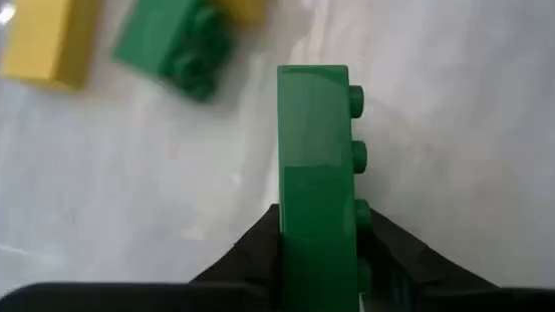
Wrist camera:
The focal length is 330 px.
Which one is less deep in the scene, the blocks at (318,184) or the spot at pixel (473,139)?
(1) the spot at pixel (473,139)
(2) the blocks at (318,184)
2
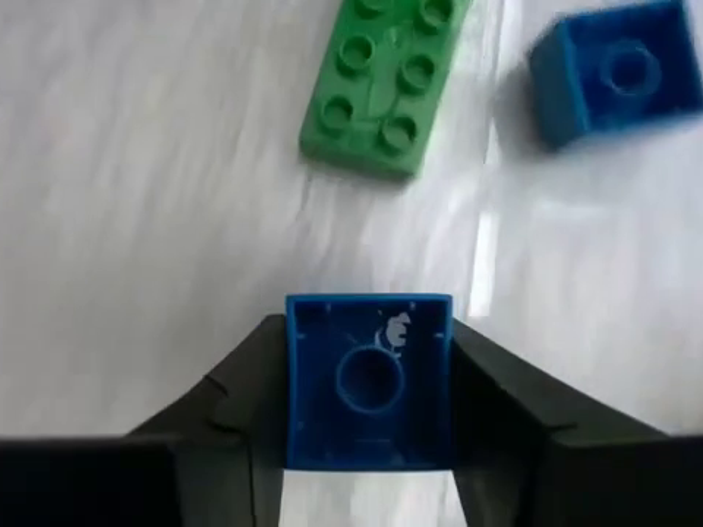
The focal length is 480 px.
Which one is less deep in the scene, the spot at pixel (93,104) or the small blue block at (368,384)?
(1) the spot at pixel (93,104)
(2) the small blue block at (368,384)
2
